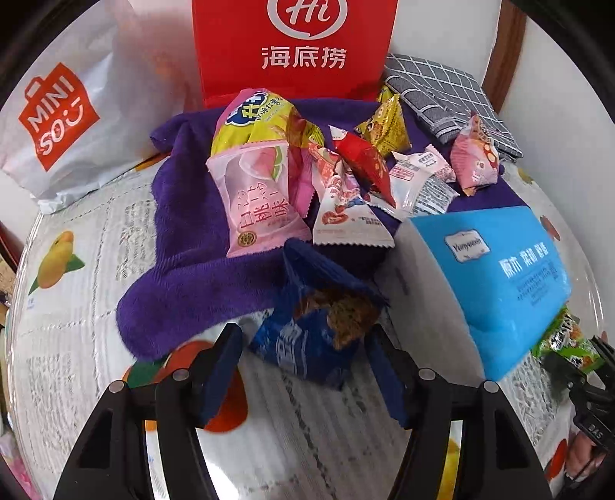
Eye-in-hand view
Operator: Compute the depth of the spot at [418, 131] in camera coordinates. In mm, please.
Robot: 247
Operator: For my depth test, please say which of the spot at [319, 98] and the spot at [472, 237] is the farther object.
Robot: spot at [319, 98]
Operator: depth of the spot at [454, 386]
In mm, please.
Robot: 67
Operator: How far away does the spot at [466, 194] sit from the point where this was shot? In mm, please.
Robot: 186
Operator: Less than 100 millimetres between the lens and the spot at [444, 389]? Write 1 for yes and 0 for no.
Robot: 1
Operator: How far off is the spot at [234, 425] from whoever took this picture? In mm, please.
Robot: 97
